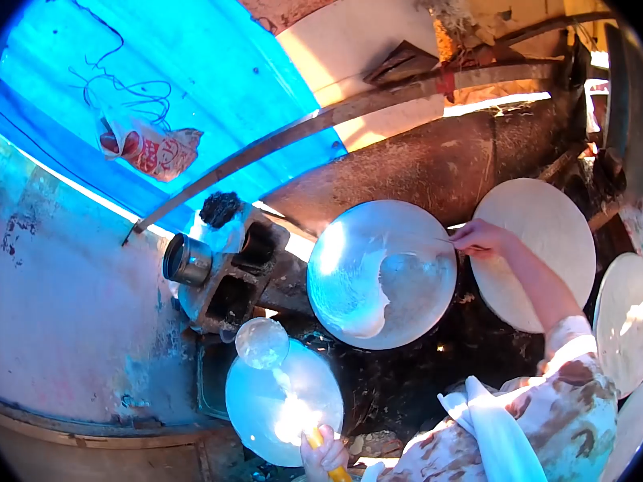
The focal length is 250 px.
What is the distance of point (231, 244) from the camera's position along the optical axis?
623mm

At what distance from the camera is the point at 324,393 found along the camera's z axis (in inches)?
19.48

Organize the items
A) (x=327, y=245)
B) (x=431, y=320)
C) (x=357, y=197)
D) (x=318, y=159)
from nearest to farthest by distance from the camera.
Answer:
(x=431, y=320) < (x=327, y=245) < (x=318, y=159) < (x=357, y=197)

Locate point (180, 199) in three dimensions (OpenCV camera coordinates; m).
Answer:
(-0.512, -0.157, 0.784)

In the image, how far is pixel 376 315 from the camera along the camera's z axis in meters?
0.528

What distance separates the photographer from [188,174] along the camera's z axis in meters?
0.701

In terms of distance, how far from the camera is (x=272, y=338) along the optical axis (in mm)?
439

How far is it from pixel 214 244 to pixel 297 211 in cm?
39.4

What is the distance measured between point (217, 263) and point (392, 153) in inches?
23.70

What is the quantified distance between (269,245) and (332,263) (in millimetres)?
228

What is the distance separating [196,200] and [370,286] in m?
0.674

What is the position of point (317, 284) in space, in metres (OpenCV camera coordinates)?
(-0.011, 0.113, 0.631)

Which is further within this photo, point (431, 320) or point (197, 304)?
point (197, 304)

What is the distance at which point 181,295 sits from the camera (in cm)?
69.1

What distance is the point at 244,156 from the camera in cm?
62.1

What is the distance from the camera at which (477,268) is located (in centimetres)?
45.5

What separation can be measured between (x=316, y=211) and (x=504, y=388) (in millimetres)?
868

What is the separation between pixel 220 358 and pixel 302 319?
0.494 meters

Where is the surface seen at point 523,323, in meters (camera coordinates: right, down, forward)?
(0.442, 0.174, 0.378)

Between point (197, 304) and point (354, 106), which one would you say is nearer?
point (354, 106)

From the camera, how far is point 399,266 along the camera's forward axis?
0.545 m

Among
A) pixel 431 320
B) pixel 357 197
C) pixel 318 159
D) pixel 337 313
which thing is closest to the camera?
pixel 431 320

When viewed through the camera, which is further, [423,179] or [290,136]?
[423,179]
